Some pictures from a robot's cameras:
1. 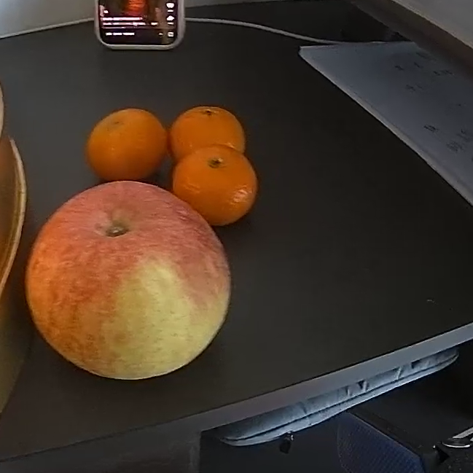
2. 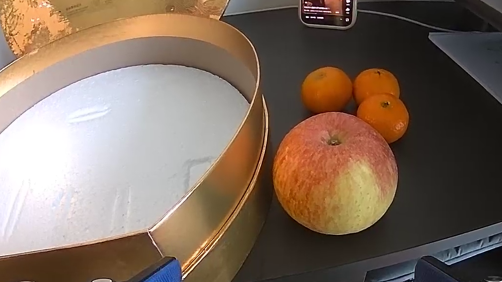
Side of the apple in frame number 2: right.
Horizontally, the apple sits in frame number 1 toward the left.
